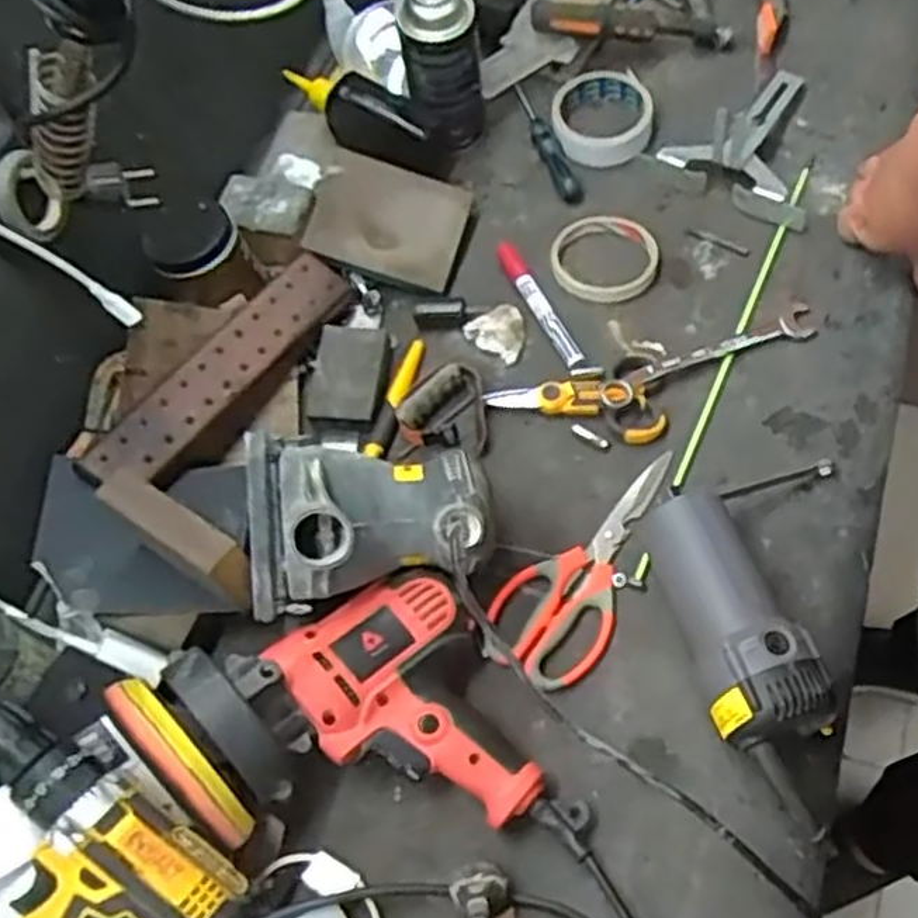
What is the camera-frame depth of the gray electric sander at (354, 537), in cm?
59.6
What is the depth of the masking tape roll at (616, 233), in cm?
78.4
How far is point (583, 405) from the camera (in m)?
0.717
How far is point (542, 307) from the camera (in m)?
0.758
